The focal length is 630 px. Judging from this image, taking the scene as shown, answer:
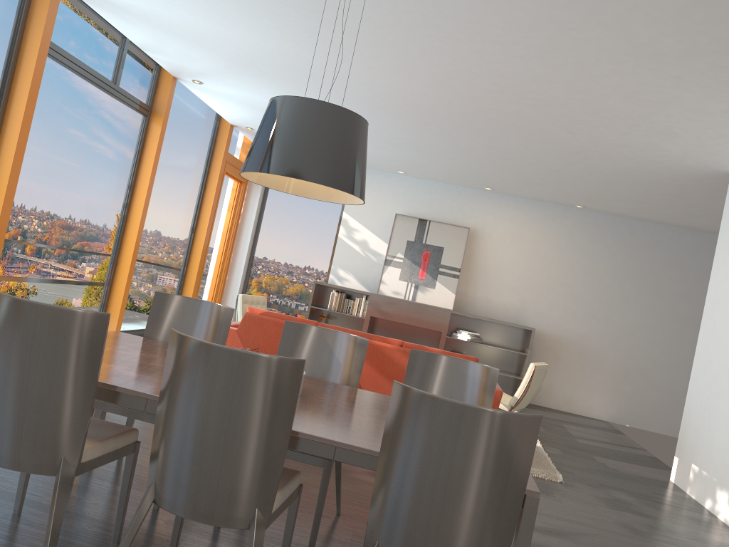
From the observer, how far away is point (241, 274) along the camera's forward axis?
10.4m

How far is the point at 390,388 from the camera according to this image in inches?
212

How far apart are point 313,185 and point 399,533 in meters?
1.70

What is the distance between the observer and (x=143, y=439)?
3981 millimetres

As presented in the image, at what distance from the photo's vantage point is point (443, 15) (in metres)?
4.28

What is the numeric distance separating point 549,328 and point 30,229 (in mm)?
7349

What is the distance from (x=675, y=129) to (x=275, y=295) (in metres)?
6.77

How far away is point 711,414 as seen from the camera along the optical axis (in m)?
5.67

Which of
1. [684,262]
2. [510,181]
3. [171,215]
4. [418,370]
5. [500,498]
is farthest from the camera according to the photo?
[684,262]

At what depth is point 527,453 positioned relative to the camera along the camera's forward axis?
1.93m

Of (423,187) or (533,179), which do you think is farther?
(423,187)

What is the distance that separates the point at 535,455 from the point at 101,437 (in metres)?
4.52

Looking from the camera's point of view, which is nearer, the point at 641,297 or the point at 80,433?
the point at 80,433

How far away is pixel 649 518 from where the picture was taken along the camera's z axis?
4.68m

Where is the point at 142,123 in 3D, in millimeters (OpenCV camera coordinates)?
(-2537, -1652, 7223)

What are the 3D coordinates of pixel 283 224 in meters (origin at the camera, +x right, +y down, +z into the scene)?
(-1.36, -0.73, 10.60)

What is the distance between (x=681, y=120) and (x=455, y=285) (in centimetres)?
495

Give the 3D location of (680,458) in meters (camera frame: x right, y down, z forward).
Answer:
(3.07, 1.85, 6.14)

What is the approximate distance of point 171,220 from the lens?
8.43 meters

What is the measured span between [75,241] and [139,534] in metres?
4.45

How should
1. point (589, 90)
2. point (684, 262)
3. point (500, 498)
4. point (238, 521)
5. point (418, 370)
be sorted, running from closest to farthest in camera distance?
point (500, 498) < point (238, 521) < point (418, 370) < point (589, 90) < point (684, 262)

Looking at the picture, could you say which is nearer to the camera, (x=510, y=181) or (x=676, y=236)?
(x=510, y=181)

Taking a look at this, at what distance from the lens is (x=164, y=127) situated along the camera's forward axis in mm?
7332
